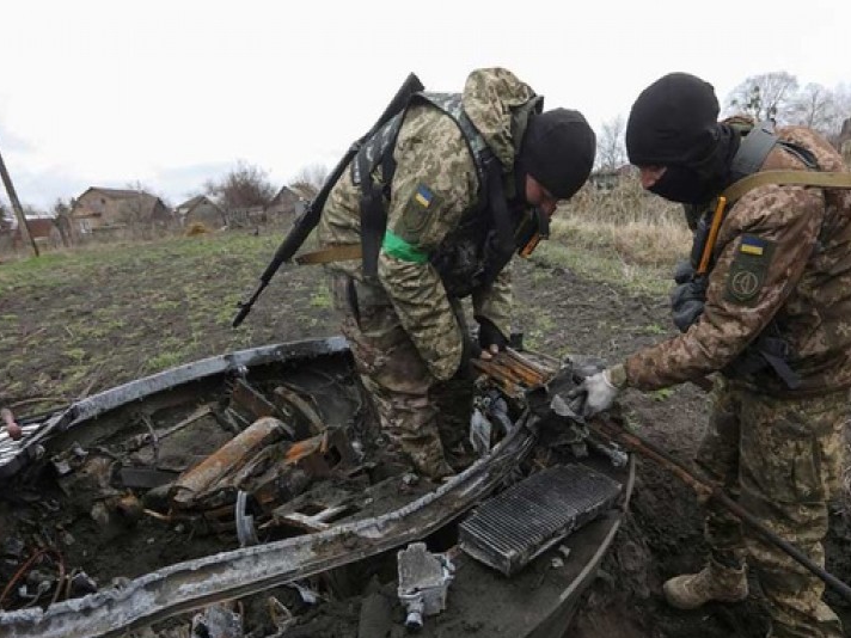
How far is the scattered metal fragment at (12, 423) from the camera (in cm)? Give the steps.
Edge pixels: (2, 409), (19, 438)
Physical size ≈ 15.1 cm
Size in the image = √((19 - 2)² + (438 - 409)²) = 34 px
Focal length ≈ 560 px
Distance = focal length · physical size / size in the image = 560 · 15.1 / 34 = 248.7 cm
